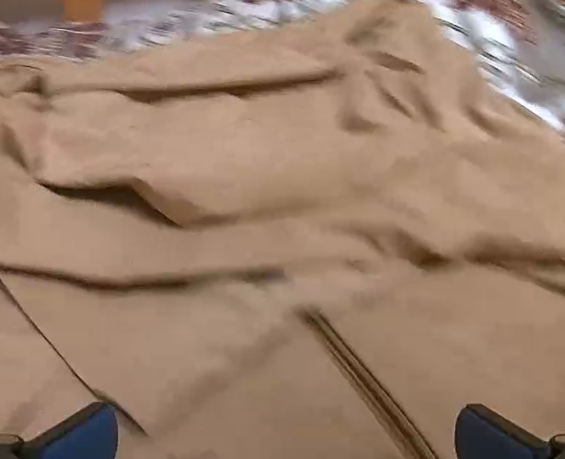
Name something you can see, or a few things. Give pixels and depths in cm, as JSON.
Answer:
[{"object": "large tan garment", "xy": [252, 240], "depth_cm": 29.9}]

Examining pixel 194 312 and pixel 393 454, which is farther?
pixel 194 312

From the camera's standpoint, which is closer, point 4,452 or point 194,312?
point 4,452

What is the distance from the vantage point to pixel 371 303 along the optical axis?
0.265 m

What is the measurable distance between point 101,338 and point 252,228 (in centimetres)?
11.1

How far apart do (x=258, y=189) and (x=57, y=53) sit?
33.2 cm

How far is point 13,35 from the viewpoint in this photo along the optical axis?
522 millimetres

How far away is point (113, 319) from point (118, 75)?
0.674 ft

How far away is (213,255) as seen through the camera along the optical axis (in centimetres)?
29.5

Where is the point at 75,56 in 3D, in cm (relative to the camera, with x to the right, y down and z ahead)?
(-21.8, -18.7, 51.1)

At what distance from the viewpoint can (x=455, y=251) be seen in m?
0.290

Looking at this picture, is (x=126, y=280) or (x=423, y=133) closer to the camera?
(x=126, y=280)

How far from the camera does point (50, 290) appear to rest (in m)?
0.259

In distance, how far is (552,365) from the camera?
22.4 cm

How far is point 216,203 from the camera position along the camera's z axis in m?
0.319

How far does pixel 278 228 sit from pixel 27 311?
14.4 centimetres

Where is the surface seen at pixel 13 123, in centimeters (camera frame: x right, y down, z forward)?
(-20.2, -8.4, 35.9)

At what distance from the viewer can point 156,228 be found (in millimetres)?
316
